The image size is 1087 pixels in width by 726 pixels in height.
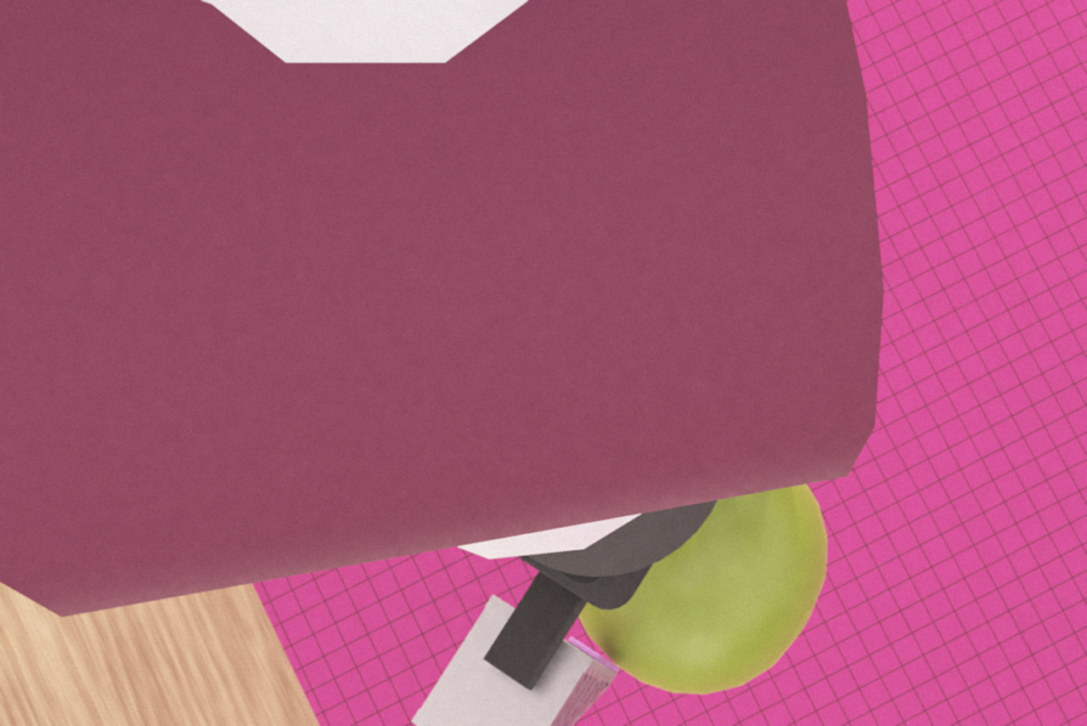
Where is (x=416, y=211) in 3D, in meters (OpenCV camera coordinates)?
(-0.013, -0.016, 0.159)

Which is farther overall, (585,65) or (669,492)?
(669,492)

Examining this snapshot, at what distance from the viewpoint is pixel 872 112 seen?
0.707 metres

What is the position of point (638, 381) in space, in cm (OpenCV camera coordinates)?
(1.1, 0.2, 17.0)

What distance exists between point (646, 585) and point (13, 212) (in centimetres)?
27.0

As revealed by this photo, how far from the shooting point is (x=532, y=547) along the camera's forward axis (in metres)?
0.253

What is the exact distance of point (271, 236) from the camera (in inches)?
6.24

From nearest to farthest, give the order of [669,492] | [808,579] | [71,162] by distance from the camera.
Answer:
[71,162]
[669,492]
[808,579]

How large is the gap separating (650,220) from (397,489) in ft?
0.143

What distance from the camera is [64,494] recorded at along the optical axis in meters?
0.169

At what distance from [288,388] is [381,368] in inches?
0.40

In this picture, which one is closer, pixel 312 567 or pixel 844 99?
pixel 844 99

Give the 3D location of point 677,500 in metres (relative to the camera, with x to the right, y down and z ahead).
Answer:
(0.017, 0.018, 0.197)

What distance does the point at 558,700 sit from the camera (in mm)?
354

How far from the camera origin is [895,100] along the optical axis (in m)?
0.708

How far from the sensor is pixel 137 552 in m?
0.177

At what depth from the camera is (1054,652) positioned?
0.678 metres

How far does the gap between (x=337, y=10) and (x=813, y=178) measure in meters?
0.053

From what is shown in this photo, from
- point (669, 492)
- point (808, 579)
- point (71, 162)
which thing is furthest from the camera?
point (808, 579)

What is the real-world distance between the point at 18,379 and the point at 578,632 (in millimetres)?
535

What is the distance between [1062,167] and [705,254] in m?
0.591

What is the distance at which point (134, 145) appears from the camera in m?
0.158

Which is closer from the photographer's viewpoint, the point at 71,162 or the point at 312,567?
the point at 71,162
